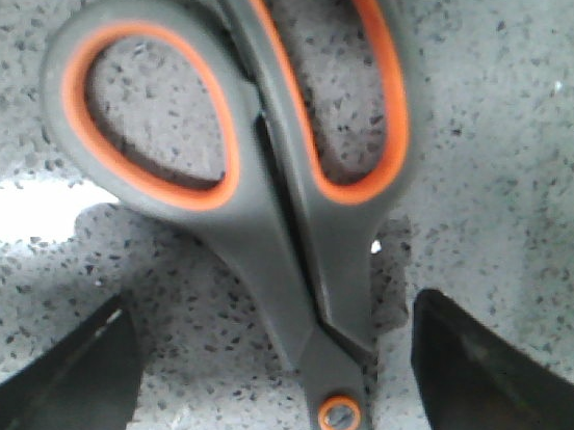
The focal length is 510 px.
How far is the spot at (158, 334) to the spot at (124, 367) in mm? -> Around 27 mm.
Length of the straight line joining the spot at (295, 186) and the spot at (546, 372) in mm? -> Around 59 mm.
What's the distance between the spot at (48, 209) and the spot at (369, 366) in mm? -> Around 90 mm.
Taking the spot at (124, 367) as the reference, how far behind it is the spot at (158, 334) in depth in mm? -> Around 27 mm.
